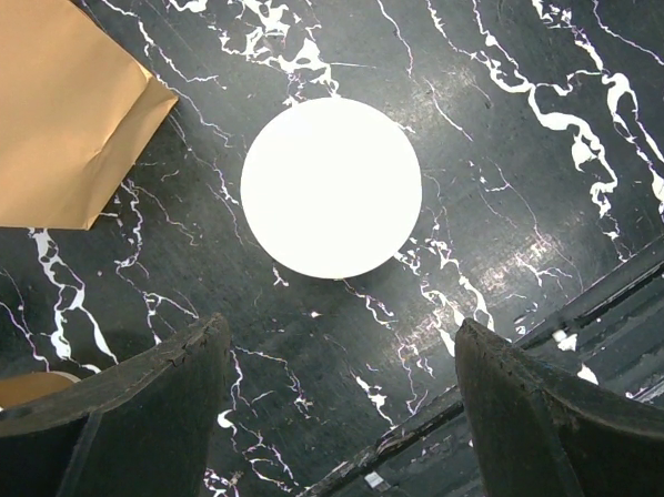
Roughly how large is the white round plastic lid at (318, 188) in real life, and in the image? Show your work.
Real size: about 8.8 cm
Edge pixels: (240, 188), (421, 188)
Size in pixels = 421 - 240 = 181 px
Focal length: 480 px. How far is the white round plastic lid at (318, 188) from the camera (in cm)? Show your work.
Depth = focal length * real size / size in pixels = 480 * 8.8 / 181 = 23.3 cm
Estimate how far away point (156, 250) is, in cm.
33.0
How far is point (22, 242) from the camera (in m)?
0.330
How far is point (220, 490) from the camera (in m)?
0.338
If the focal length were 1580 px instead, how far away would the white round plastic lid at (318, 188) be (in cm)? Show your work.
Depth = focal length * real size / size in pixels = 1580 * 8.8 / 181 = 76.8 cm
